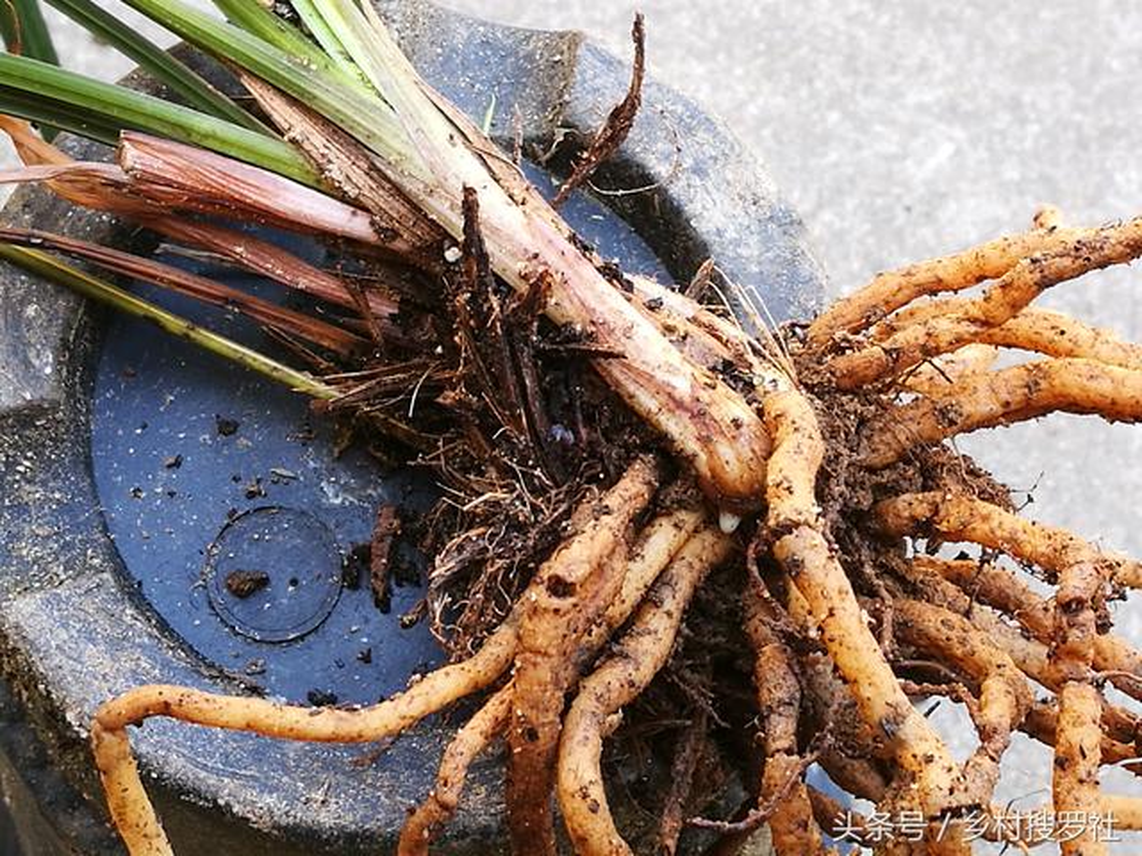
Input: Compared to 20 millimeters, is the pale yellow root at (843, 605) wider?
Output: no
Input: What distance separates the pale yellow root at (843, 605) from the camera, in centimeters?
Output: 38.4 centimeters
